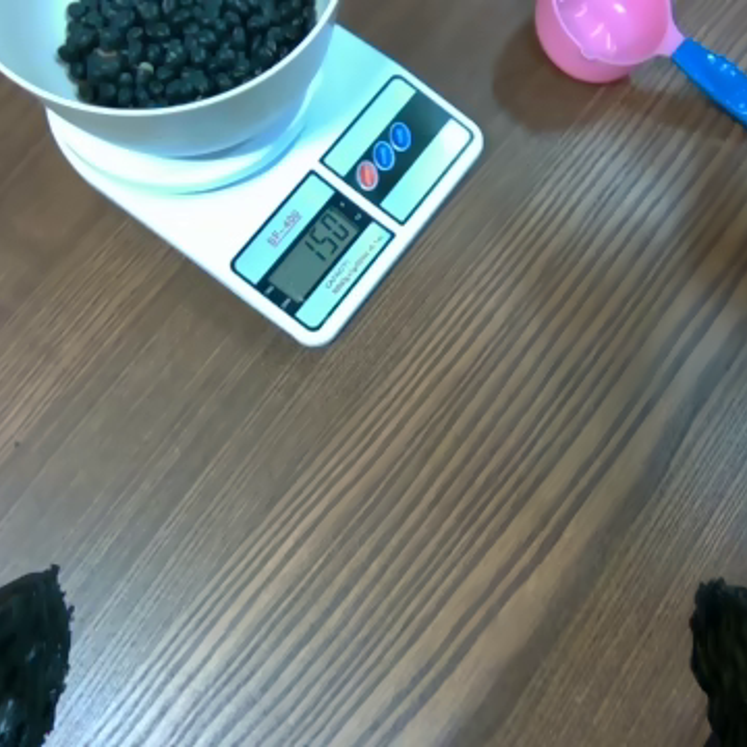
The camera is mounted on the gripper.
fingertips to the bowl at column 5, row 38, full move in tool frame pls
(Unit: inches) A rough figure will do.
Left: 7 inches, up: 3 inches, forward: 10 inches
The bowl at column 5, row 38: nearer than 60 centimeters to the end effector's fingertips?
Yes
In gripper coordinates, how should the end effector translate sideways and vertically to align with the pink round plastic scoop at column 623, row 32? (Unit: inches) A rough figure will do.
Right: 5 inches, up: 3 inches
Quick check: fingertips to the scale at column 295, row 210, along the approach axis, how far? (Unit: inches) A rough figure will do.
11 inches
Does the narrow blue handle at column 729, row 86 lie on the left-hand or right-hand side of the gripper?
Right
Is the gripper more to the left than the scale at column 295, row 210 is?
No
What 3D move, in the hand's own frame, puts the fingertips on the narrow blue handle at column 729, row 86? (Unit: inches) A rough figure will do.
Right: 7 inches, up: 2 inches, forward: 13 inches
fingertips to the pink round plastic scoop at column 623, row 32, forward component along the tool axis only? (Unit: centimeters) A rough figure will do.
32 centimeters
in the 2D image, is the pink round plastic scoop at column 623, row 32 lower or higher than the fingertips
Higher
